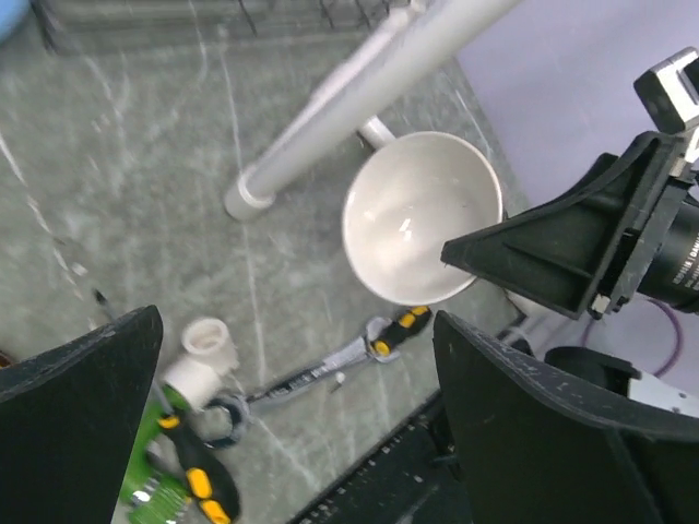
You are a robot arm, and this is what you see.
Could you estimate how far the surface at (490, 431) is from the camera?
about 10.2 cm
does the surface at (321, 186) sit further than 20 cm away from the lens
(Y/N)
Y
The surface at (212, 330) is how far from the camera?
about 35.2 cm
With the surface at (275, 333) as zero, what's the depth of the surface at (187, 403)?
about -9.4 cm
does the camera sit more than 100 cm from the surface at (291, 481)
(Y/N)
N
